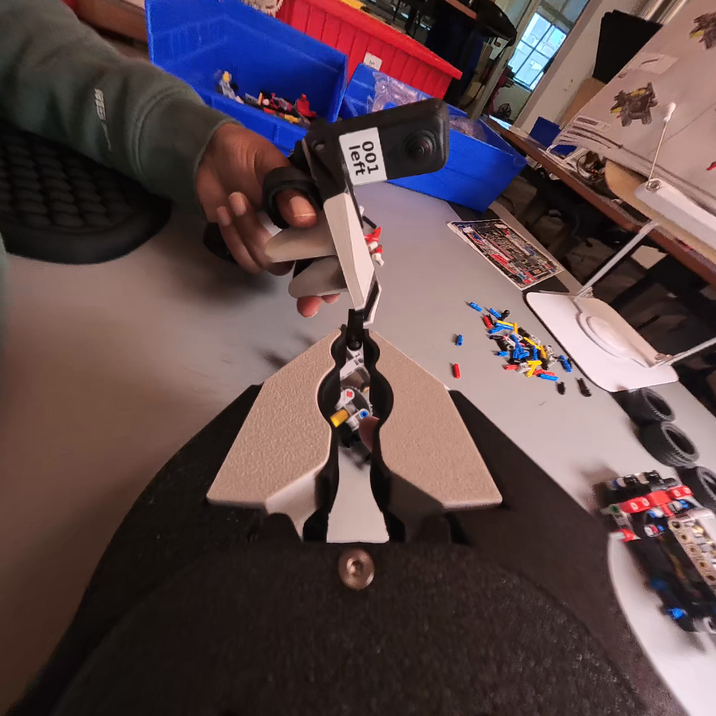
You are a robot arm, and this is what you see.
Camera distance of the grey table at [426, 294]? In inches, please.
=> About 13.7 in
which one is more distant the printed sheet at [503, 251] or the red bin at [371, 42]
=> The red bin
Would the larger black-and-red model at [666, 534] be more than 5 in from the camera in this shot? (Y/N)
=> Y
the depth at the single red pin at [456, 369]? In inches, please.
=> About 11.0 in
Quick one: depth of the spot at pixel [557, 197]? In inches, please.
=> About 65.3 in
